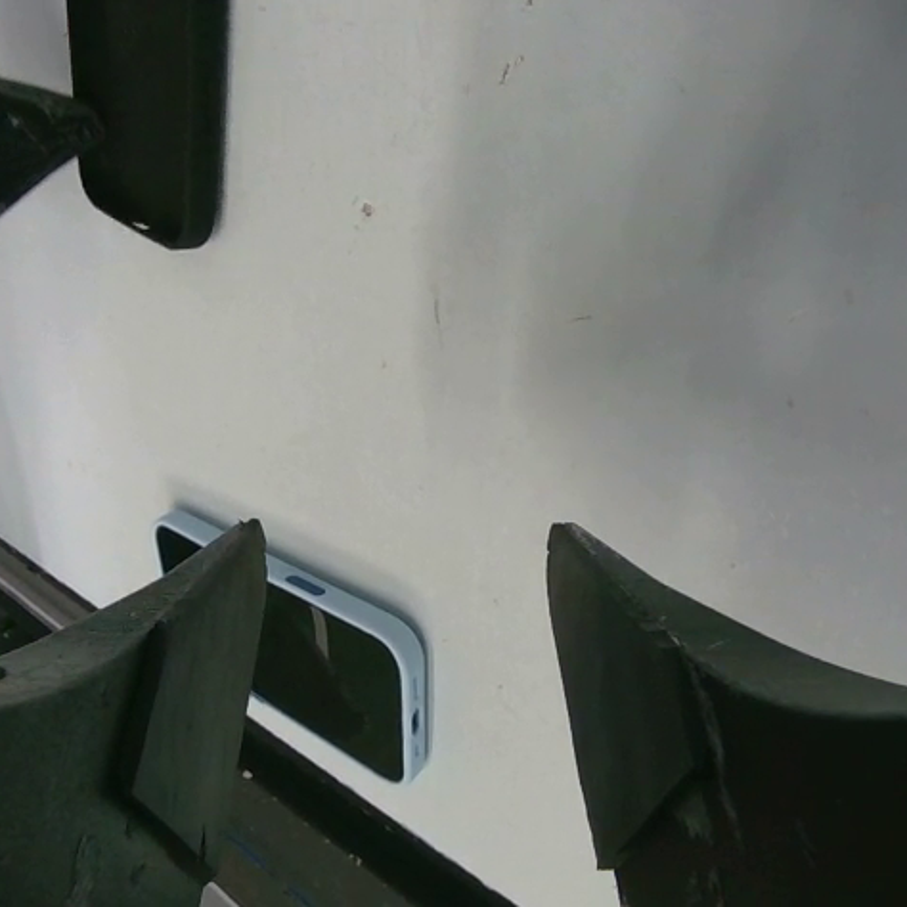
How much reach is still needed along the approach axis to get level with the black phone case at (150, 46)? 17.9 centimeters
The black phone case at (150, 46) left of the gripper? Yes
